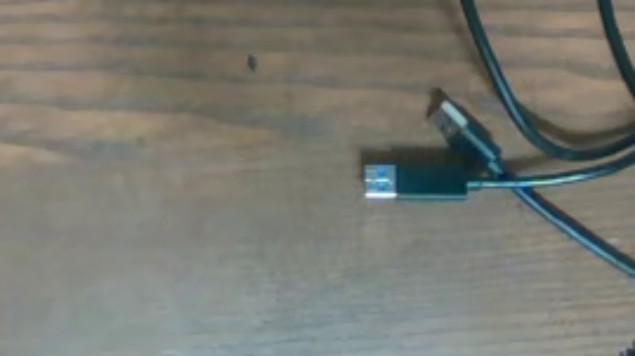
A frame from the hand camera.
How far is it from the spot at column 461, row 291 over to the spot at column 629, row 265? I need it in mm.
67 millimetres
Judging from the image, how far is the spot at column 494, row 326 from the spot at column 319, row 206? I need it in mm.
82 millimetres
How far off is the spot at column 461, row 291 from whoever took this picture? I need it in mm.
312 millimetres
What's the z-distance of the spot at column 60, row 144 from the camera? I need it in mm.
305 millimetres
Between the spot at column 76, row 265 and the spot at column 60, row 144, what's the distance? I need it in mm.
49 millimetres
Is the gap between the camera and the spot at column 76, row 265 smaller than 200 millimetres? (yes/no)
No
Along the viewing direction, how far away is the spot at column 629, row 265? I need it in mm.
318 millimetres
